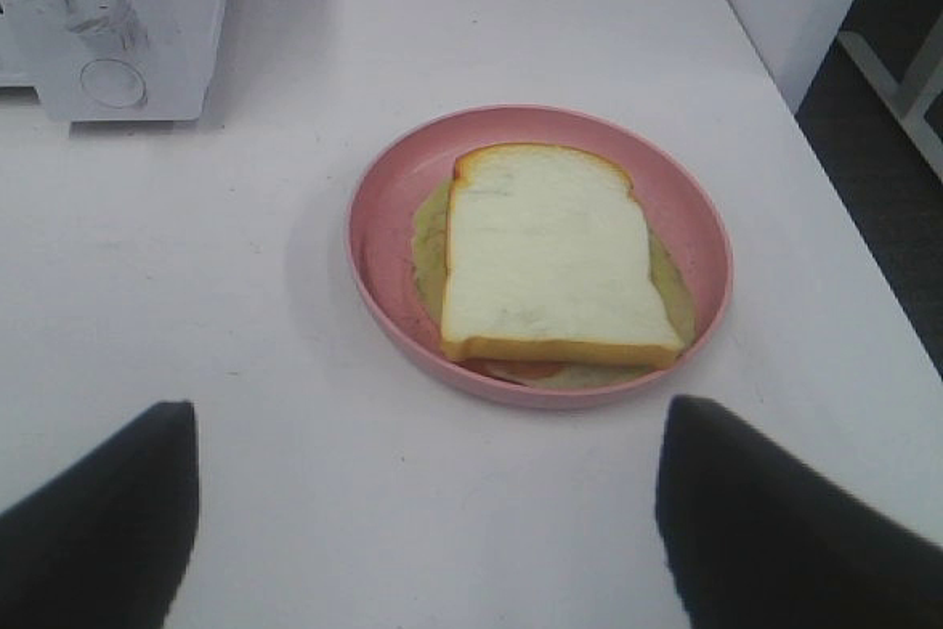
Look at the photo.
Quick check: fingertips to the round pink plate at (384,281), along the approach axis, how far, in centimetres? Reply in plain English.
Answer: Projected onto the approach axis, the distance from the fingertips to the round pink plate at (384,281) comes to 30.5 cm.
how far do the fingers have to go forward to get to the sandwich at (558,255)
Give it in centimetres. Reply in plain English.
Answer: Ignoring sideways offset, the sandwich at (558,255) is ahead of the fingertips along the approach axis by 26.8 cm.
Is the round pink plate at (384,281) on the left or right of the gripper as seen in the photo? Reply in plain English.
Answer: With respect to the fingers, the round pink plate at (384,281) is located on the left.
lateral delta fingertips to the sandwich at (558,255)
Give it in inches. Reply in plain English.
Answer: The sideways correction needed to align the end effector with the sandwich at (558,255) is 2.7 in right.
